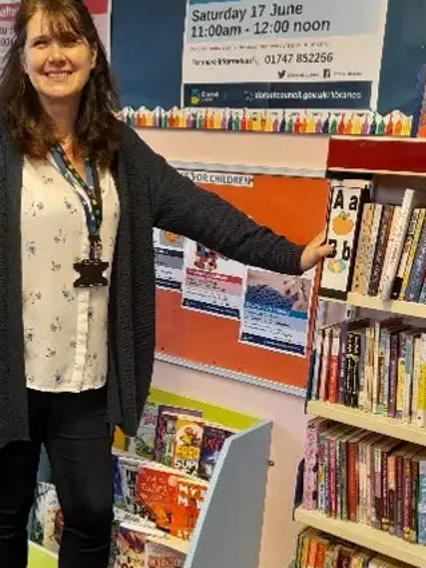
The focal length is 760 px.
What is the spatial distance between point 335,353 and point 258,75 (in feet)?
2.35

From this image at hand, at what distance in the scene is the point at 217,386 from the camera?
2083 mm

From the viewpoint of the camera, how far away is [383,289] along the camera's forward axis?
1556mm

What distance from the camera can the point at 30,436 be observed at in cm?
160

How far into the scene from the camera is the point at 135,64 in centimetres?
212

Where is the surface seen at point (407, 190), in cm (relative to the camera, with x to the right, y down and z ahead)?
(38, -18, 155)

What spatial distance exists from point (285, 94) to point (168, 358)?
2.57ft

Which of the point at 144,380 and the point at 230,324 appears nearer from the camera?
the point at 144,380

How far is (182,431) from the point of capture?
2021 mm

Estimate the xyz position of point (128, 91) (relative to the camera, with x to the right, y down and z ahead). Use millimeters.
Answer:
(-236, -536, 2149)

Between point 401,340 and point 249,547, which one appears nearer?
point 401,340

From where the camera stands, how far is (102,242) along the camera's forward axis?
5.17 ft

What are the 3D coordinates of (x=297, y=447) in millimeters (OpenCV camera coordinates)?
(214, 418, 1957)

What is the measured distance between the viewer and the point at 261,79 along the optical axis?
6.24 feet

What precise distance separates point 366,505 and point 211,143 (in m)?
0.98

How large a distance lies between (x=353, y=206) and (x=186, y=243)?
24.4 inches

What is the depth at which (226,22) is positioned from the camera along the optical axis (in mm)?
1941

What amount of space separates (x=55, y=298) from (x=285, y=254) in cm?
49

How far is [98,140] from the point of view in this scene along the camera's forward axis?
1.60 metres

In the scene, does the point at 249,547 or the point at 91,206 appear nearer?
the point at 91,206

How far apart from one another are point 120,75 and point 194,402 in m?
0.94
